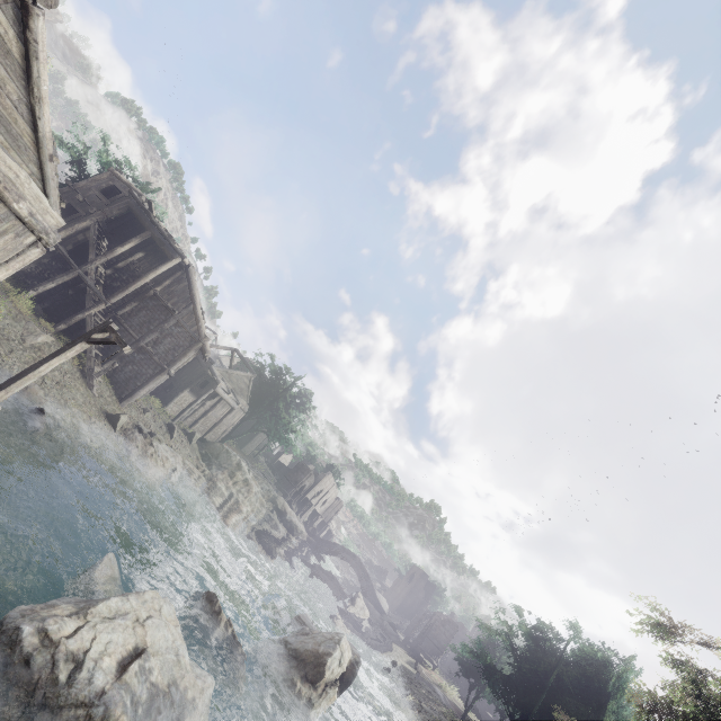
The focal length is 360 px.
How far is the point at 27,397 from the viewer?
1555 cm

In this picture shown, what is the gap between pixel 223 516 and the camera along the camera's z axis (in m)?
30.5

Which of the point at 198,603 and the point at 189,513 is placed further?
the point at 189,513

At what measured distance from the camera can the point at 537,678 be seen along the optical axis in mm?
26156

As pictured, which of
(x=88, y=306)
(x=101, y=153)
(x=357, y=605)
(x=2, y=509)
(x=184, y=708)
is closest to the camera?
(x=184, y=708)

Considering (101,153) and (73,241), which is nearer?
(73,241)

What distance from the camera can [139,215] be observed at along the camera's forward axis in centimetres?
2341

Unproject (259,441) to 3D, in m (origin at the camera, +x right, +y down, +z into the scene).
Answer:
(-15.73, 12.57, 56.25)

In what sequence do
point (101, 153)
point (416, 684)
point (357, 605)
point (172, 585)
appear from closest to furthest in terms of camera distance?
point (172, 585) → point (101, 153) → point (416, 684) → point (357, 605)

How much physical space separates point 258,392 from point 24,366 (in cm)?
3022

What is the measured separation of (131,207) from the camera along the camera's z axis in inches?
918

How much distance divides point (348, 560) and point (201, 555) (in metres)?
40.8

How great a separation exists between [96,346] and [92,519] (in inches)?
516

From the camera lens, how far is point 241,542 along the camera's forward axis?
30656mm

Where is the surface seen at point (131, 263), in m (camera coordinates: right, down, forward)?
(-15.79, -6.71, 24.83)

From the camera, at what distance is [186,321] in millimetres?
25875

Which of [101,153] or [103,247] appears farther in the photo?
[101,153]

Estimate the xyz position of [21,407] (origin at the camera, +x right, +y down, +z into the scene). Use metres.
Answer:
(-14.23, 1.97, 15.16)

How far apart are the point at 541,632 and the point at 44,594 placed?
107ft

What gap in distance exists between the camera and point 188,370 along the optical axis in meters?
34.2

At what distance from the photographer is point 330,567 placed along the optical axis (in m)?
71.7

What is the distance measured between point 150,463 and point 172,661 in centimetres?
1495

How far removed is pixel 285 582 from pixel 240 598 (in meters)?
14.5
